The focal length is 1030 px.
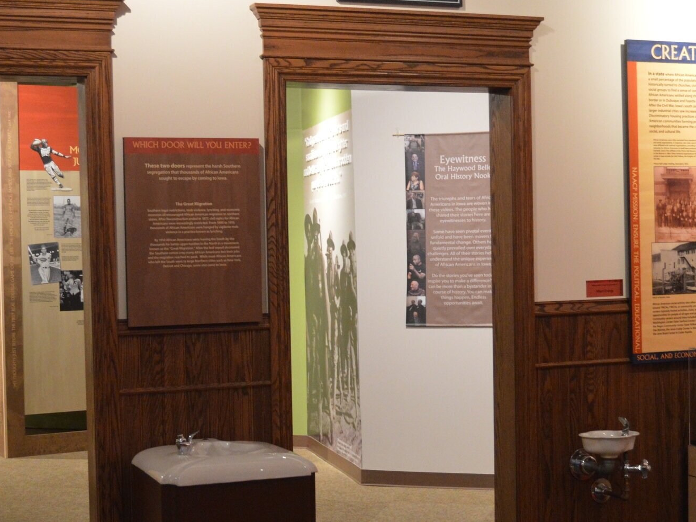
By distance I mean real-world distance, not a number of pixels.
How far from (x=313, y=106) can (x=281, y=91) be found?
175 inches

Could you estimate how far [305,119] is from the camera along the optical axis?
8637 millimetres

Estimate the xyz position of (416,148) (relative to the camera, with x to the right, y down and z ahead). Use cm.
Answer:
(47, -78, 717)

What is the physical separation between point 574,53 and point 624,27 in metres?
0.28

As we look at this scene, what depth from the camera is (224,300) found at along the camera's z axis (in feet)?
12.5

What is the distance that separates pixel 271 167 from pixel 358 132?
3463 millimetres

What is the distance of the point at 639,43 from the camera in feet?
14.8

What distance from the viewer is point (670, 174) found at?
4592mm

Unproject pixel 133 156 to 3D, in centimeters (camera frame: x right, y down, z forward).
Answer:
(-78, -38, 370)

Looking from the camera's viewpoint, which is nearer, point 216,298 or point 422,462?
point 216,298

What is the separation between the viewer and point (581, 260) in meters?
4.44

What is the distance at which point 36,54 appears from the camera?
11.9 ft

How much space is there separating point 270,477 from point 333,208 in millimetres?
4733

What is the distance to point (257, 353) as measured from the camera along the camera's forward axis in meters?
3.89

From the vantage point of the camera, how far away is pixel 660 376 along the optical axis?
4.58 m

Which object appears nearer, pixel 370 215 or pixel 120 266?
pixel 120 266

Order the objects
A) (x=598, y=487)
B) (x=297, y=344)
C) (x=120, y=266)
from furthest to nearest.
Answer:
(x=297, y=344), (x=598, y=487), (x=120, y=266)

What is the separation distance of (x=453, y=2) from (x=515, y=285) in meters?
1.18

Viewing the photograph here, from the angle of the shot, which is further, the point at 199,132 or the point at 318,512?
the point at 318,512

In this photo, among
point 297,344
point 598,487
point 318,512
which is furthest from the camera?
point 297,344

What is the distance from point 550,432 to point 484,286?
9.07 feet

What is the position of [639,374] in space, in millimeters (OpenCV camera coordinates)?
(1264, 494, 4539)

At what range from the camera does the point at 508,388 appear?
435 centimetres
